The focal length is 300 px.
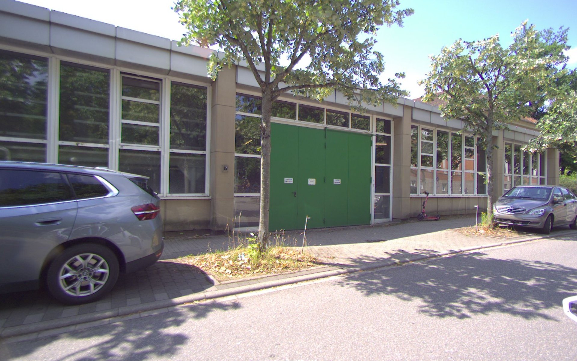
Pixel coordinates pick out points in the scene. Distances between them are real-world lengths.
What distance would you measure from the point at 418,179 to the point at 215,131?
32.0 ft

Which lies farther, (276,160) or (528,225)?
(528,225)

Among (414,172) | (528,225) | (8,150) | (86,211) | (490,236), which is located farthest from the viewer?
(414,172)

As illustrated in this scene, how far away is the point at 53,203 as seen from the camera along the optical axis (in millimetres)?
3476

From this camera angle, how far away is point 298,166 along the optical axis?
10061 millimetres

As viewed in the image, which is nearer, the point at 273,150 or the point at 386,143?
the point at 273,150

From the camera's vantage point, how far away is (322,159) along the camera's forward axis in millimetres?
10579

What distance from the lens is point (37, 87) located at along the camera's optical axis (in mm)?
6945

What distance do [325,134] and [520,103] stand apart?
6476mm

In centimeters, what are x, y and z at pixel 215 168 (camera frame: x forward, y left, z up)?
(805, 206, 37)

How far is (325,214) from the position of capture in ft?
34.9

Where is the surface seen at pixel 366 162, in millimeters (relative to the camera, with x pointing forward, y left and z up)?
(11690, -2995, 776)

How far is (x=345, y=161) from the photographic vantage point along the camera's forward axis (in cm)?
1111

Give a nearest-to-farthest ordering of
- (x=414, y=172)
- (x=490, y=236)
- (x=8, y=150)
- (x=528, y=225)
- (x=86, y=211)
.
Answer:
(x=86, y=211), (x=8, y=150), (x=490, y=236), (x=528, y=225), (x=414, y=172)

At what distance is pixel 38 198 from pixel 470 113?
1134cm

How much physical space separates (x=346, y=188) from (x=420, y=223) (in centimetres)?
301

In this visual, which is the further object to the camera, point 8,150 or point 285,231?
point 285,231

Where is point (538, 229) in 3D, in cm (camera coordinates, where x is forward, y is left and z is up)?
(1006, -841, -153)

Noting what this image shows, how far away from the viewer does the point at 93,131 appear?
7366mm

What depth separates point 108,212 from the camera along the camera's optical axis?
3740 millimetres

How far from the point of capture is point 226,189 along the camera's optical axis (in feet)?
27.1

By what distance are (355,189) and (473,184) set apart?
839 centimetres

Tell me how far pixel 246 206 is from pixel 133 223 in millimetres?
10890
